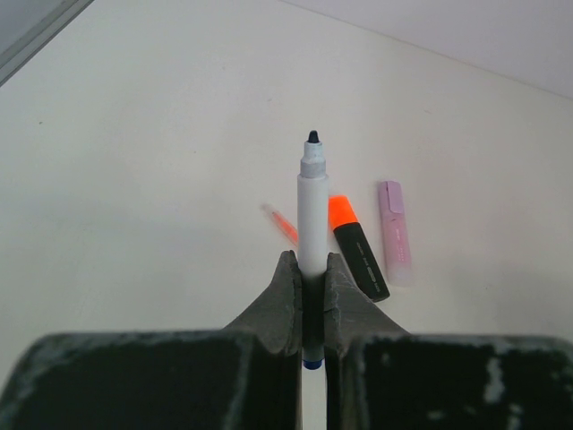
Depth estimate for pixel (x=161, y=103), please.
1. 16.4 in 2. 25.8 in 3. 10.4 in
1

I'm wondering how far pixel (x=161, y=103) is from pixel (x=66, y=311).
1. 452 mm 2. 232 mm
2

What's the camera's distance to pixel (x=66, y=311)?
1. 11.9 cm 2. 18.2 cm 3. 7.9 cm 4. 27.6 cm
4

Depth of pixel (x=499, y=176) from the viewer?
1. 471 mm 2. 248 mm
1

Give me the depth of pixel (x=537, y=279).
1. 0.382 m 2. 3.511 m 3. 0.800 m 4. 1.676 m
1

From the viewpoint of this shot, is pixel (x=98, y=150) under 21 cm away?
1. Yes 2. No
2

